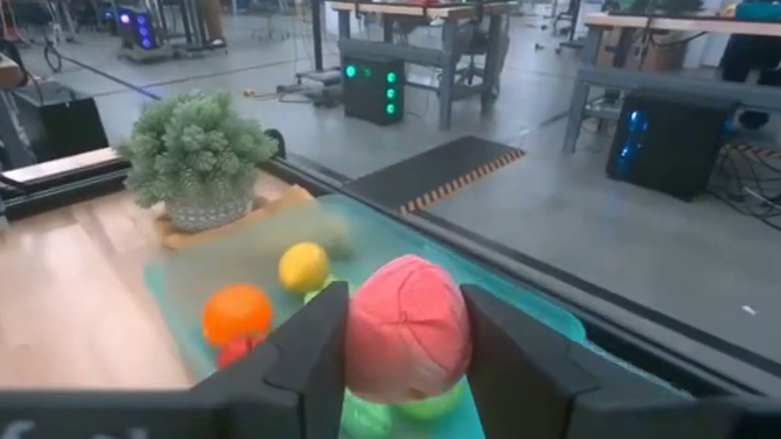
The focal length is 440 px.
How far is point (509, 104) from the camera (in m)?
4.29
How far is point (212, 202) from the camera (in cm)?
43.4
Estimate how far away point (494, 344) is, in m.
0.08
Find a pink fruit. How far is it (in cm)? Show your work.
Location: (404, 330)
Endpoints: (408, 254), (408, 400)
Size in the image = 400 - 254 = 146 px
Physical size ≈ 3.3 cm
Distance from the camera = focal length · physical size / size in the image = 440 · 3.3 / 146 = 9.9 cm
